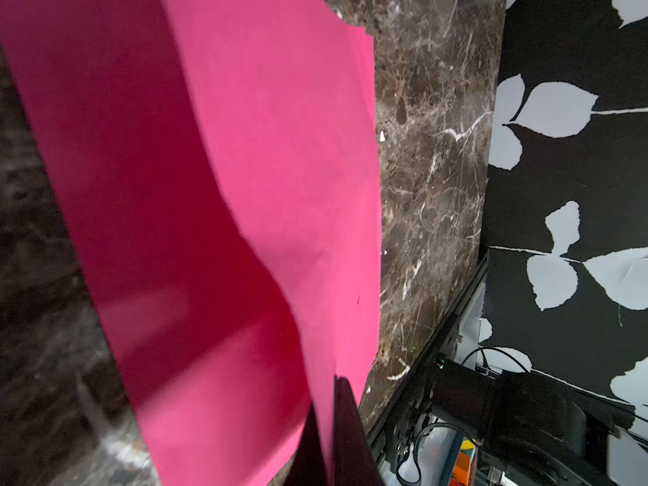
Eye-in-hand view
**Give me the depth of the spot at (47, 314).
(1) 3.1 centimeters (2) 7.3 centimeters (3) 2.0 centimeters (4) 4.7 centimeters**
2

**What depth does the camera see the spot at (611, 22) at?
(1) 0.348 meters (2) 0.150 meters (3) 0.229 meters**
1

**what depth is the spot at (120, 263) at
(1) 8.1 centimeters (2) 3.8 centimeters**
1

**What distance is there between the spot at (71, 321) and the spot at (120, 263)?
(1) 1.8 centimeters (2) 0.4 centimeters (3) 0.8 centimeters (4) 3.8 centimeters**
1

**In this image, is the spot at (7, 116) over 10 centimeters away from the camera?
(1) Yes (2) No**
2

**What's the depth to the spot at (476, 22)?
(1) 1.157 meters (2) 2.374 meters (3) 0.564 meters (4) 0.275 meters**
4

